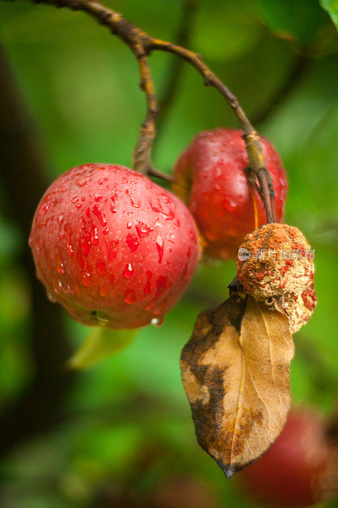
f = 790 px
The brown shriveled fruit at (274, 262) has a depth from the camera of 28.3 cm.
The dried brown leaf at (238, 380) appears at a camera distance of 28.5 cm.
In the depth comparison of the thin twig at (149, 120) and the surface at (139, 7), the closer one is the thin twig at (149, 120).
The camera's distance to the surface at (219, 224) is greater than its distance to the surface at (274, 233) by 5.5 cm.
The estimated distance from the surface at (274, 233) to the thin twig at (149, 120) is 8.7 cm.
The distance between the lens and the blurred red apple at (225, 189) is 33.1 cm.
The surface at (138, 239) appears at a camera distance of 30.4 cm.
